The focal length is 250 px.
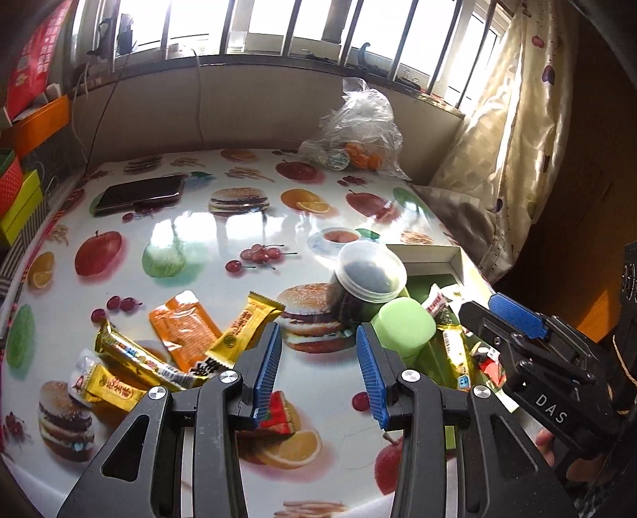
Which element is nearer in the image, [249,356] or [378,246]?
[249,356]

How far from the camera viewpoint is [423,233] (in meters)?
0.393

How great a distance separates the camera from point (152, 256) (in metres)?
0.248

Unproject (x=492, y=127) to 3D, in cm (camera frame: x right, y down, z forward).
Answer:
(54.7, -43.6, 52.2)

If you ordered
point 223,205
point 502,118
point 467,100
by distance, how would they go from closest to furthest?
1. point 223,205
2. point 502,118
3. point 467,100

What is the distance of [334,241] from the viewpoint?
330mm

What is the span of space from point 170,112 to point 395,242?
53.9cm

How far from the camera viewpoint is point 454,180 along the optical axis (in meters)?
0.663

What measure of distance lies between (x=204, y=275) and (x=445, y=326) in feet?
0.913

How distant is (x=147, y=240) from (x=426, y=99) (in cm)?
74.7

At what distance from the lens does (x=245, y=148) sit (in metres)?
0.518

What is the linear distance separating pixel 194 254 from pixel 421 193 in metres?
0.650

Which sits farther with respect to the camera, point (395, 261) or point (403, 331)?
point (395, 261)

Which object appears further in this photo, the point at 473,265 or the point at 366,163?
the point at 366,163

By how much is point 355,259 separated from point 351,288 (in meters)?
0.030

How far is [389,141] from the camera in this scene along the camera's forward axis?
42.4cm

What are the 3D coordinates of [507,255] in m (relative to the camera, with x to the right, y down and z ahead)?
(0.560, -0.036, 0.558)

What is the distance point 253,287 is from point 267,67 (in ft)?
1.575

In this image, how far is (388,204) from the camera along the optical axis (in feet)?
1.426

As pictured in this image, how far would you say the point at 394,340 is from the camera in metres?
0.175

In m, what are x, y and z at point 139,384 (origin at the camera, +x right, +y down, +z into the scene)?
(-0.148, 0.098, 0.148)

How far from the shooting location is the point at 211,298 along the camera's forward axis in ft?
0.766

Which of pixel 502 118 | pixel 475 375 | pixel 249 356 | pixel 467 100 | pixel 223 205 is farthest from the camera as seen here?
pixel 467 100
